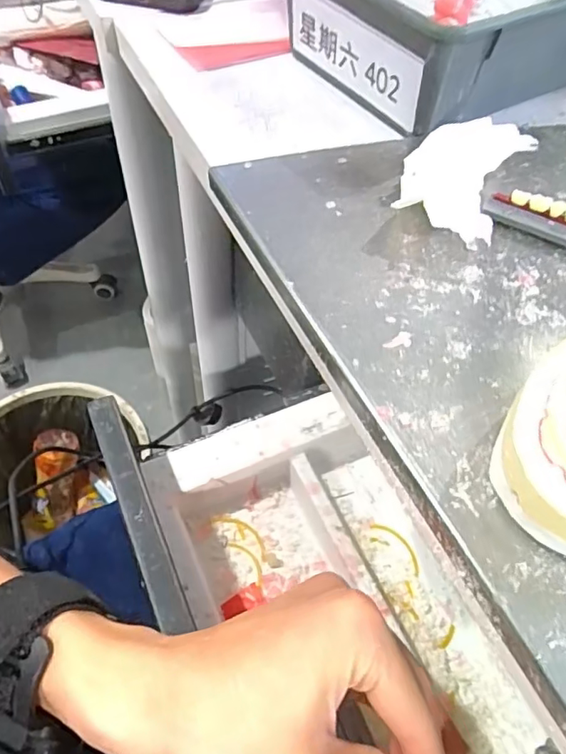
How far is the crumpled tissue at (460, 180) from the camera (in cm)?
27.3
